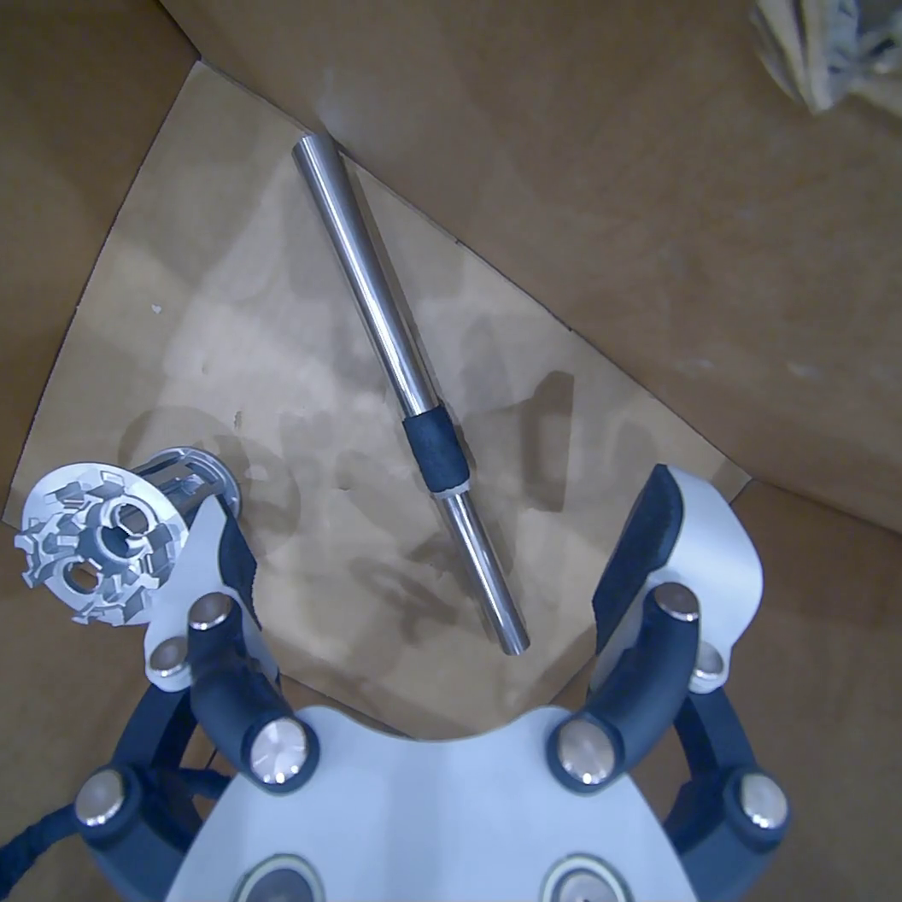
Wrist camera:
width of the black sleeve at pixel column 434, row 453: 0.019 m.
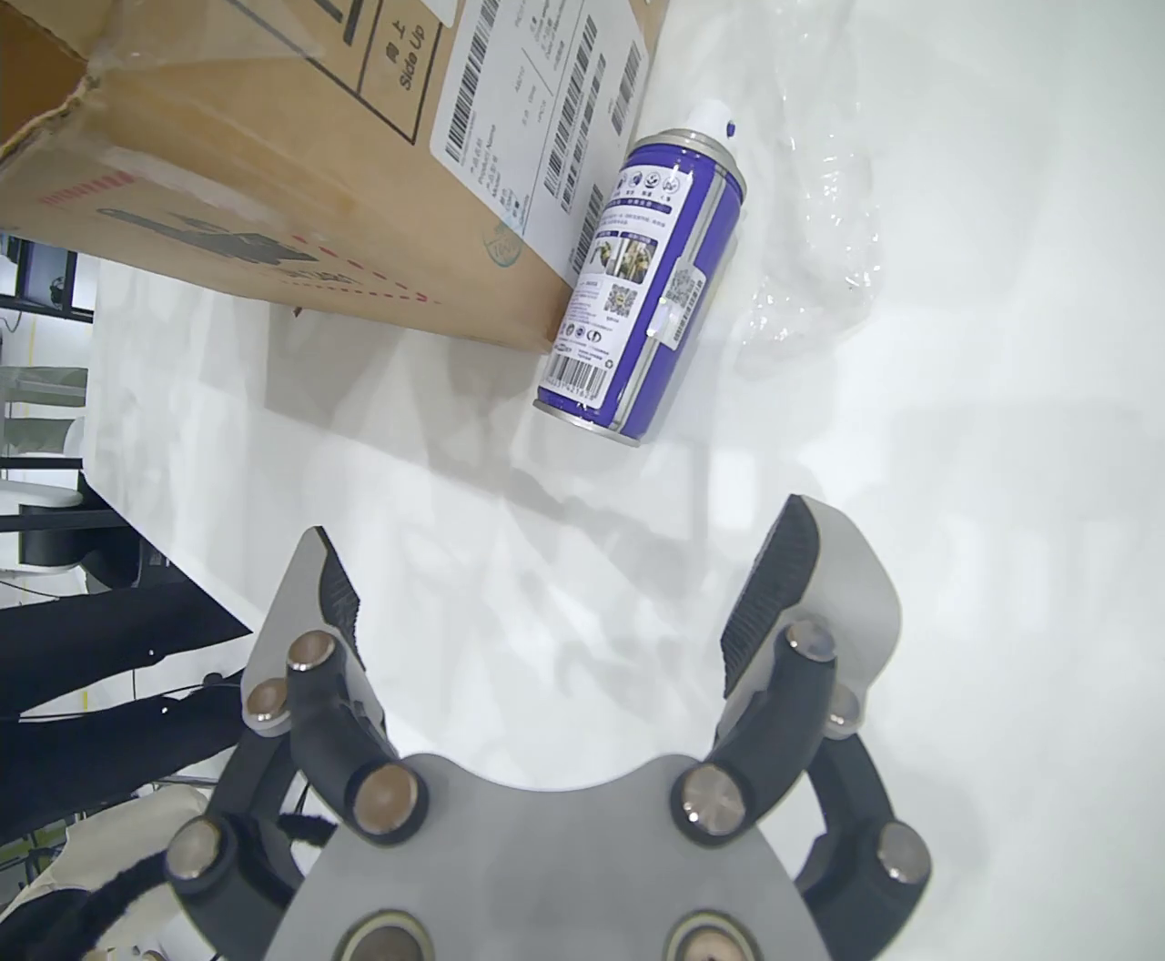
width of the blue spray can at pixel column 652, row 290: 0.045 m.
